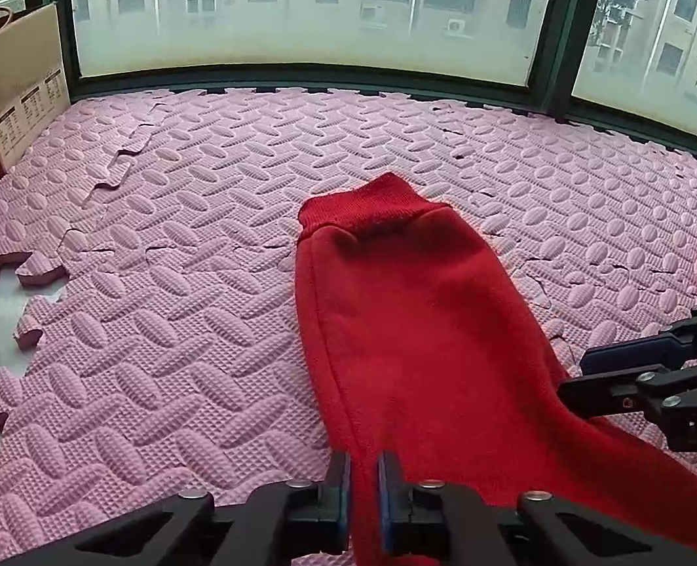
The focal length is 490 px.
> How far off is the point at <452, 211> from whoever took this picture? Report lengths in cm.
27.4 cm
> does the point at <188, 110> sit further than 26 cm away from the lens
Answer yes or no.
yes
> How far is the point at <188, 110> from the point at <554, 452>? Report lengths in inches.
17.2 in
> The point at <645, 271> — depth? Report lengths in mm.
309 mm
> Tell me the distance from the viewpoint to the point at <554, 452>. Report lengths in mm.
178 mm
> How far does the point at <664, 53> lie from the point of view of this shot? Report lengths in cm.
50.2 cm
